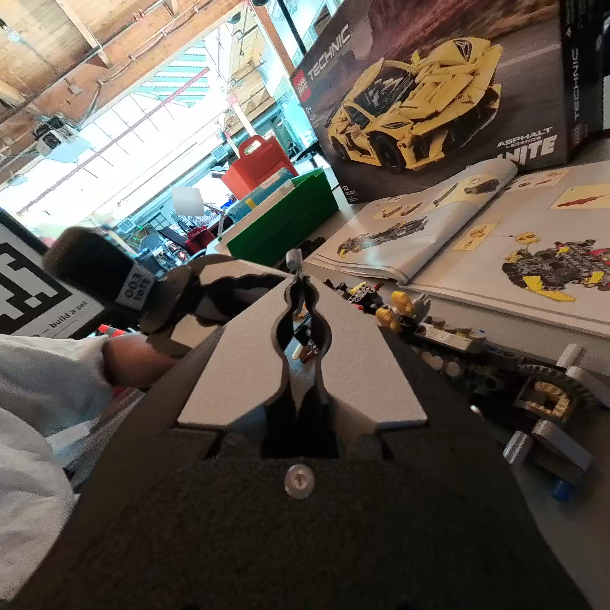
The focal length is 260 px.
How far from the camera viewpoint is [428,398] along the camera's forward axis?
0.229 feet

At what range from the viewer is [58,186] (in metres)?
4.679

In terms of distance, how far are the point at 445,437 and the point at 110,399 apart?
0.497 metres

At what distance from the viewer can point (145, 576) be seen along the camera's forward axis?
0.128ft

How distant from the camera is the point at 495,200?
0.925ft

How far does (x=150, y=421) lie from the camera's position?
6.4cm

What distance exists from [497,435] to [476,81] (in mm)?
346

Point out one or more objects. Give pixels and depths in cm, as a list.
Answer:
- green bin [280,218]: 56.5 cm
- open instruction booklet [462,251]: 25.2 cm
- grey gear [548,396]: 12.6 cm
- red bag [260,165]: 135.5 cm

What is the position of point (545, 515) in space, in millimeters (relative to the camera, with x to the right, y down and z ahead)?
(103, 90, 109)

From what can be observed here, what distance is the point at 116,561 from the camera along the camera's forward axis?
4.0 centimetres

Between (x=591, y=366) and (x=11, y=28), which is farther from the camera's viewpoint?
(x=11, y=28)

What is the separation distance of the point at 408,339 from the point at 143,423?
0.501ft

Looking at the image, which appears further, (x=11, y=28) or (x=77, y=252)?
(x=11, y=28)

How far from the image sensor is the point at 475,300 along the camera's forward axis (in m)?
0.203

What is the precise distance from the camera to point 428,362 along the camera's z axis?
151mm

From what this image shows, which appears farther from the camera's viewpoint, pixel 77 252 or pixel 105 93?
pixel 105 93

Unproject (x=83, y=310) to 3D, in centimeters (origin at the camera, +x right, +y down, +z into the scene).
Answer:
(-52.9, 1.4, 61.2)

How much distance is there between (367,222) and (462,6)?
256mm
